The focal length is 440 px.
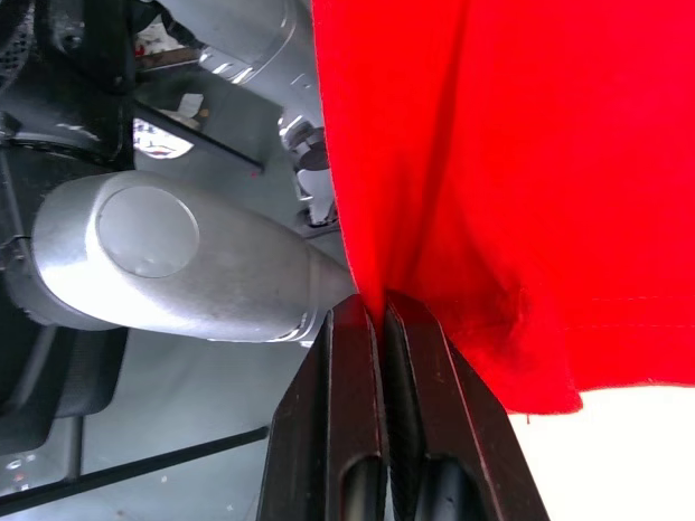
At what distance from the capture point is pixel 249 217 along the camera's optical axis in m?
0.289

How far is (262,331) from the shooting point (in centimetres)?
30.8

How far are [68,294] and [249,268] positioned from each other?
96 millimetres

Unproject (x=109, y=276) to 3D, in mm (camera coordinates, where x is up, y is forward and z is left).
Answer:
(-8, 213, 115)

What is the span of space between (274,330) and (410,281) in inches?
9.12

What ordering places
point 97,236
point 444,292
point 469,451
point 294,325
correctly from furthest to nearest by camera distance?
1. point 294,325
2. point 97,236
3. point 444,292
4. point 469,451

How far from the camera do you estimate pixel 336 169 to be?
0.086 metres

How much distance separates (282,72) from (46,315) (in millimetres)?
276

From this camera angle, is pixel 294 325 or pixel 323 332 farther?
pixel 294 325

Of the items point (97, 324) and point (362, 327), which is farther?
point (97, 324)

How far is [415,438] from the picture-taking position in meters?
0.062

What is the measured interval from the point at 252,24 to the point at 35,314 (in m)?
0.256

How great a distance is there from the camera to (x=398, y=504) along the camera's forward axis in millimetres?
67

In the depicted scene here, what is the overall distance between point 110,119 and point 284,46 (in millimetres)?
168

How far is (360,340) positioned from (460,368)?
1.7 centimetres

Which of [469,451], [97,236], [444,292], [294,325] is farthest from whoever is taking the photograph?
[294,325]

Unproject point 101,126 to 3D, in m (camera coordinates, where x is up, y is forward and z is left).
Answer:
(0.080, 0.262, 0.147)

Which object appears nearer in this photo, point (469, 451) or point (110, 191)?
point (469, 451)

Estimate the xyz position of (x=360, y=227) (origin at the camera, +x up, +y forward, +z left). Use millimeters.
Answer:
(7, 87, -3)

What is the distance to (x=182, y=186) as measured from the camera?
259 millimetres

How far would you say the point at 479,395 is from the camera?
0.216ft

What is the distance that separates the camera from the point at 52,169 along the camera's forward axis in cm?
23.7

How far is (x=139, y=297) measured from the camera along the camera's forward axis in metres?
0.224
